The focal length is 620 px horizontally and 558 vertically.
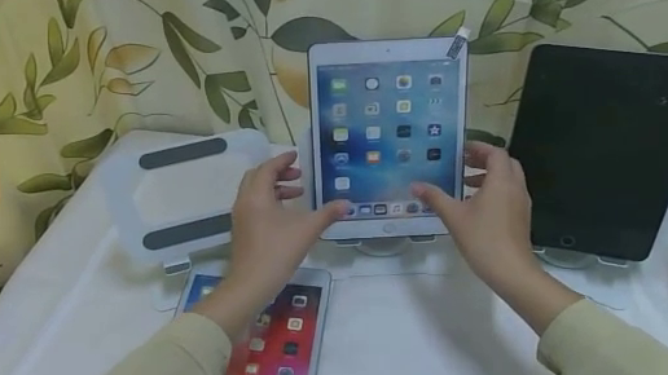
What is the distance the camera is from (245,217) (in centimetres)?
48.3

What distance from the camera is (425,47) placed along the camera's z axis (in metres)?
0.516

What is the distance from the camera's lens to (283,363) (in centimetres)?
52.1

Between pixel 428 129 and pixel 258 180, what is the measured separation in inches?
6.22

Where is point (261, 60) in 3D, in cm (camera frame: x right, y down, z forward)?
(-7.9, -15.4, 66.4)

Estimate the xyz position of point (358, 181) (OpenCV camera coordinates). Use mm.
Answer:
(21, -7, 560)

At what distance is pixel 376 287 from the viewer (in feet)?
1.912

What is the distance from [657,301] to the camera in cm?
57.6

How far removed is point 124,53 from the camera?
709 mm

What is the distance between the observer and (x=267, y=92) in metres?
0.691

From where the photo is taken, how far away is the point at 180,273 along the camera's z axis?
57.8 centimetres

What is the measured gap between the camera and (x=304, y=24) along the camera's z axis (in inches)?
24.32

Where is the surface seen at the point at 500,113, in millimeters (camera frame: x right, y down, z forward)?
(176, -88, 666)
